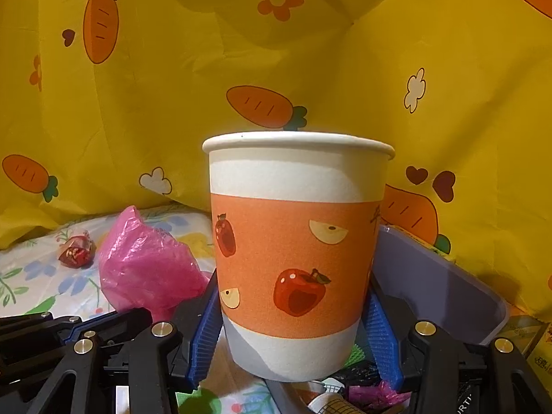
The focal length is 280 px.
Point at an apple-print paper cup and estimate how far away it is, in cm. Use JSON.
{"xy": [294, 199], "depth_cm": 7.4}
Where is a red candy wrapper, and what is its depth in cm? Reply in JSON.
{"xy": [76, 253], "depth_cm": 37.2}
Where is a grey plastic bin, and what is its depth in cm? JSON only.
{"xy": [442, 294], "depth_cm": 28.8}
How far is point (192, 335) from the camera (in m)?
0.074
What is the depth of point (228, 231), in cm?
8.2
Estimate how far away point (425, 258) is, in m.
0.311
